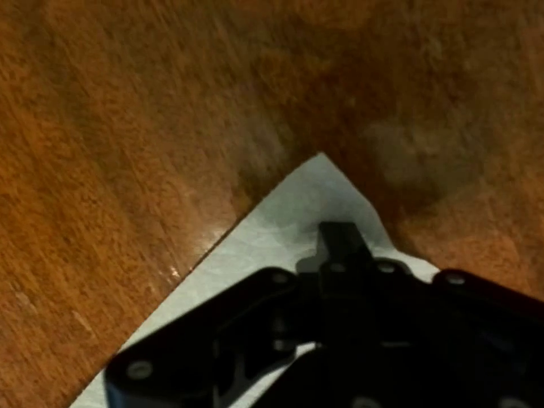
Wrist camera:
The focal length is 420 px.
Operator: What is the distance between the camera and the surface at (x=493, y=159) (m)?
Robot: 0.162 metres.
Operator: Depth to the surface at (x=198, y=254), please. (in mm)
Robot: Estimated at 179 millimetres.
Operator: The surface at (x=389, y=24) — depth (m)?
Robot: 0.151 metres from the camera.
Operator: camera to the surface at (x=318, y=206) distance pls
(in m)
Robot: 0.168 metres, roughly.
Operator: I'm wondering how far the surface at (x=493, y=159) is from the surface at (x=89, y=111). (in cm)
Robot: It's about 15.8 centimetres.
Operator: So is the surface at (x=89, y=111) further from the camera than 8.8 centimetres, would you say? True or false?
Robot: True.
